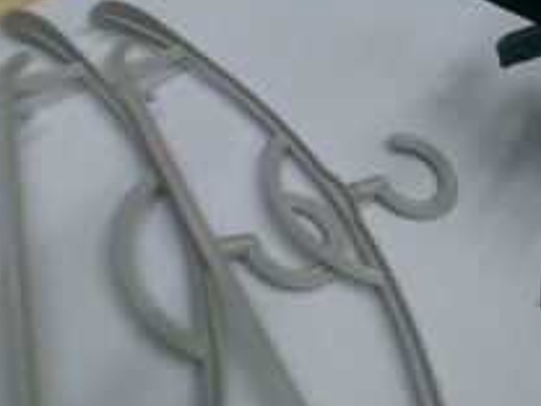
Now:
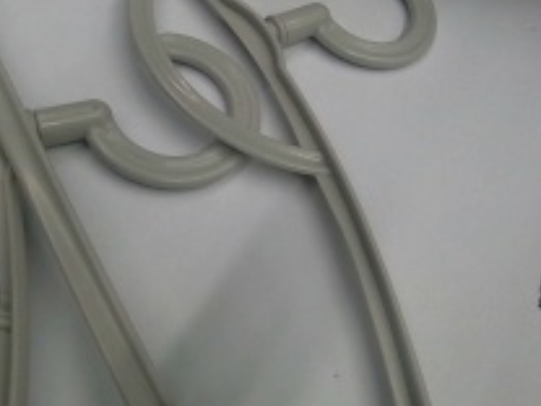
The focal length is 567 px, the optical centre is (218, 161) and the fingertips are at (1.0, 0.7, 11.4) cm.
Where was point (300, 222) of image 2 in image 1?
[372, 314]
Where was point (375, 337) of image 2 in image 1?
[418, 385]
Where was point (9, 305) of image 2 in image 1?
[214, 351]
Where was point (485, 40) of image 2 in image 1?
[492, 200]
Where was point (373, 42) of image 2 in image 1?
[416, 201]
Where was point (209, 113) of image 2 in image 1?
[315, 243]
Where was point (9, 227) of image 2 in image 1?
[209, 306]
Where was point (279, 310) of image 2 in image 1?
[360, 365]
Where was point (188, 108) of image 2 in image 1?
[302, 239]
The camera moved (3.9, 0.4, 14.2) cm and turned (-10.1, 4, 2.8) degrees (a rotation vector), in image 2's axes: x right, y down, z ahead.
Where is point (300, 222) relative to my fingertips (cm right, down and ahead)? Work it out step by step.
In image 1: (372, 314)
Lens distortion: small
Without the rotation = (372, 314) rotated by (10.1, -4, -2.8) degrees = (331, 203)
Disparity in x = 331 - 300 = 31 px
Pixels from centre = 331 - 218 = 113 px
Depth = (focal length * move right - pixels from centre * move ahead) / disparity = (567 * 3.9 - 113 * 14.2) / 31 = (2211.3 - 1604.6) / 31 = 606.7 / 31 = 19.6 cm
Right of the camera = (x - centre x) * depth / focal length = (300 - 218) * 19.6 / 567 = 2.8 cm
Down from the camera = (y - centre y) * depth / focal length = (222 - 161) * 19.6 / 567 = 2.1 cm
From the fingertips = (right, down, depth) - fingertips = (2.8, 2.1, 19.6) - (1.0, 0.7, 11.4) = (1.8, 1.4, 8.2) cm
Would the fingertips close on that exact spot? no
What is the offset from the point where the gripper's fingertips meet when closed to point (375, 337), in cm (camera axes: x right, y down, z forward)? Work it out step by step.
In image 1: (418, 385)
Lens distortion: small
Without the rotation = (418, 385) rotated by (10.1, -4, -2.8) degrees = (373, 264)
Disparity in y = 264 - 337 = -73 px
Pixels from centre = 264 - 161 = 103 px
Depth = (focal length * move down - pixels from centre * move ahead) / disparity = (567 * 0.4 - 103 * 14.2) / (-73) = (226.8 - 1462.6) / (-73) = -1235.8 / (-73) = 16.9 cm
Right of the camera = (x - centre x) * depth / focal length = (375 - 218) * 16.9 / 567 = 4.7 cm
Down from the camera = (y - centre y) * depth / focal length = (337 - 161) * 16.9 / 567 = 5.2 cm
From the fingertips = (right, down, depth) - fingertips = (4.7, 5.2, 16.9) - (1.0, 0.7, 11.4) = (3.7, 4.5, 5.5) cm
Would the fingertips close on that exact spot? no
